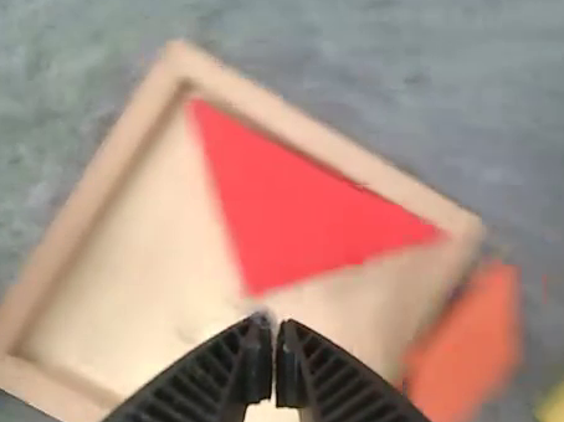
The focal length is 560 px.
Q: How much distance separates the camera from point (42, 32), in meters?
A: Maybe 0.198 meters.
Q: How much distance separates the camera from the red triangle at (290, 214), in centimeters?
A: It's about 18.6 centimeters away.
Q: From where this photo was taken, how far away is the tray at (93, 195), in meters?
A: Around 0.187 meters.
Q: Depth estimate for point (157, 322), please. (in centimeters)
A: Roughly 18.8 centimeters from the viewpoint.
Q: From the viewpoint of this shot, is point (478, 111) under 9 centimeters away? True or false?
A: false
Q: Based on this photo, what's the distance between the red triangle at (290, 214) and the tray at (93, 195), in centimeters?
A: Estimated: 6.4 centimeters.
